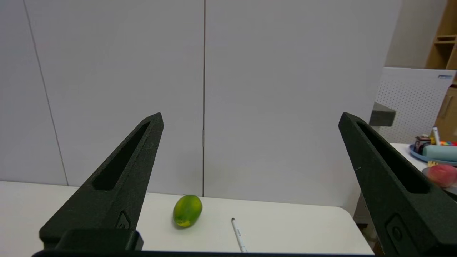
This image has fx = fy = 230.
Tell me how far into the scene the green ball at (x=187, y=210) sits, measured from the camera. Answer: It's 534mm away.
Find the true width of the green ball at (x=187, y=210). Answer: I'd say 61mm.
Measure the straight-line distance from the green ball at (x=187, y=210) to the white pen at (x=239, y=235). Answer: About 132mm, straight-line.
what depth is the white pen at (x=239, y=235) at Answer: About 534mm.
